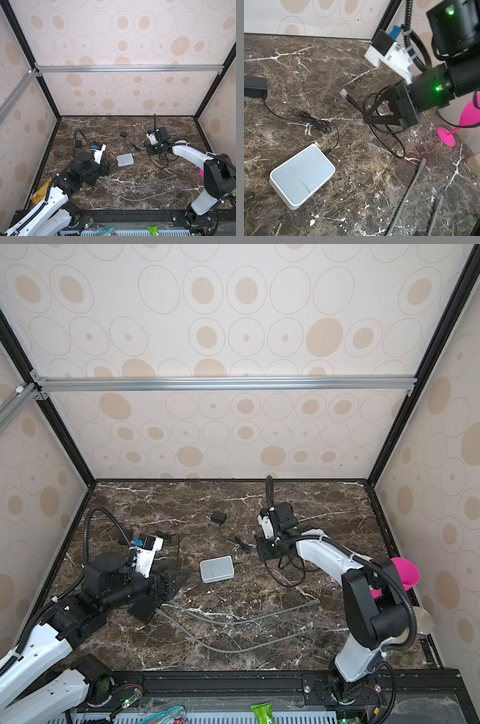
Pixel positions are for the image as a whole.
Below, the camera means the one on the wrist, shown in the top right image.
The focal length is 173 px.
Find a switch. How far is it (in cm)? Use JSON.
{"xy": [303, 173], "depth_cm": 30.1}
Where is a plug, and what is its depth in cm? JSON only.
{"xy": [344, 92], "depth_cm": 49.8}
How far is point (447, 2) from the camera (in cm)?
21.3
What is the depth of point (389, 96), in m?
0.29
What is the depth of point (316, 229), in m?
0.28
